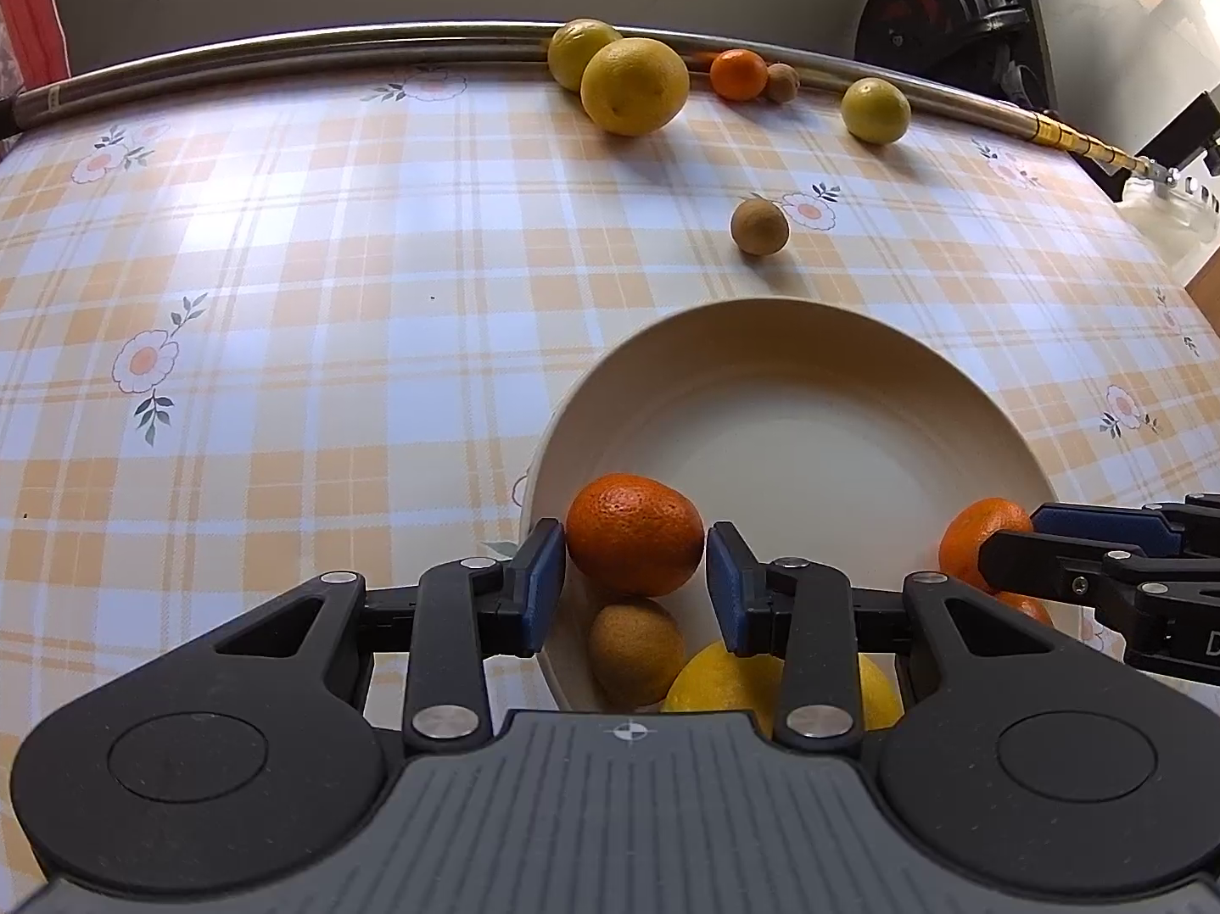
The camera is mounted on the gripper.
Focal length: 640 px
For a two-finger grasp, how wide is the small brown fruit at (759,226)? Answer: 27 mm
how far the large yellow fruit at (636,85) from the small brown fruit at (759,226) Answer: 98 mm
Is the small brown fruit at (759,226) or is the plate at (811,426) the farther one from the camera? Answer: The small brown fruit
How far into the scene is the large yellow fruit at (636,85), counting from the camera? Answer: 294 mm
